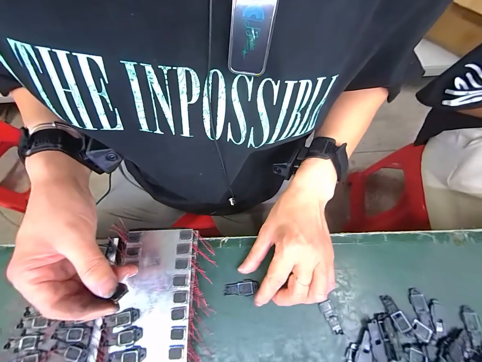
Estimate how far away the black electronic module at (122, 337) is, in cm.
22.6
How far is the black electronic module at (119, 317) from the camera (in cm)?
23.3
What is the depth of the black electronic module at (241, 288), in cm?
26.1
